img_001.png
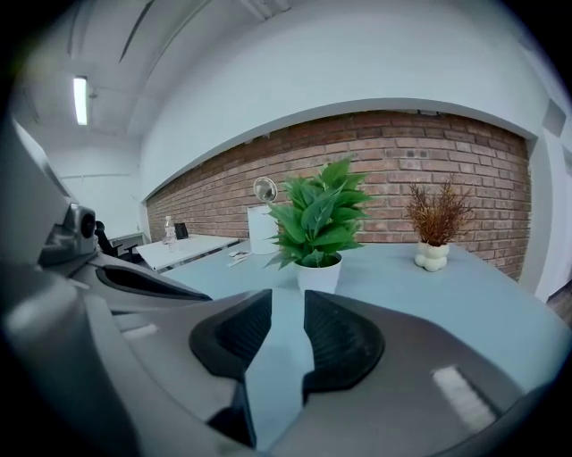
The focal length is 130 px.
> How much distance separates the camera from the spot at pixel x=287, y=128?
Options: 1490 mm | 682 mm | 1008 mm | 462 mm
682 mm
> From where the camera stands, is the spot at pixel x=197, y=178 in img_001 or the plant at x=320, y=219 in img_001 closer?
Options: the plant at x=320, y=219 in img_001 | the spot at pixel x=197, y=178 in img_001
the plant at x=320, y=219 in img_001
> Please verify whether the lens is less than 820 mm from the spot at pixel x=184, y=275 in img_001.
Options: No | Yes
Yes
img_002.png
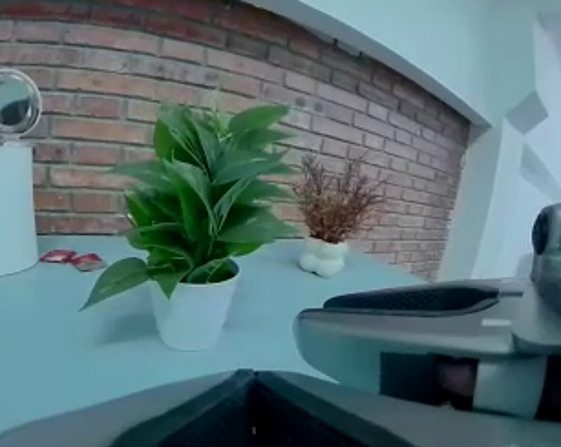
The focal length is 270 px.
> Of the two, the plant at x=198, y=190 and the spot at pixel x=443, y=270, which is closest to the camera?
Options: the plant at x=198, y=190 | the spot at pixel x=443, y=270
the plant at x=198, y=190
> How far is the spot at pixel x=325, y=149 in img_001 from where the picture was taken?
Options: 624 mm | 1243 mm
624 mm
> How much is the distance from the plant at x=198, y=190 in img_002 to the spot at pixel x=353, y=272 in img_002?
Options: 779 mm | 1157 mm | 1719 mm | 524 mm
524 mm
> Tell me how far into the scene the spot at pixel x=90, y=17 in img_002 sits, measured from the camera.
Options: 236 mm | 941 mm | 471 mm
471 mm
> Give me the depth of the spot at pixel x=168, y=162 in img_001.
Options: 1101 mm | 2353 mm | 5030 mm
1101 mm
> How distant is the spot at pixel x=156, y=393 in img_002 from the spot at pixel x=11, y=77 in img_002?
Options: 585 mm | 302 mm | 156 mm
585 mm
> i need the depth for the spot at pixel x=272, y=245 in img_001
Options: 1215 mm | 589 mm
589 mm
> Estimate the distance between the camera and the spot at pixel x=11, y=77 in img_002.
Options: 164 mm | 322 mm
322 mm
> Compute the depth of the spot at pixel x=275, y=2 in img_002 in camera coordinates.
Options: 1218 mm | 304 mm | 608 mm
608 mm
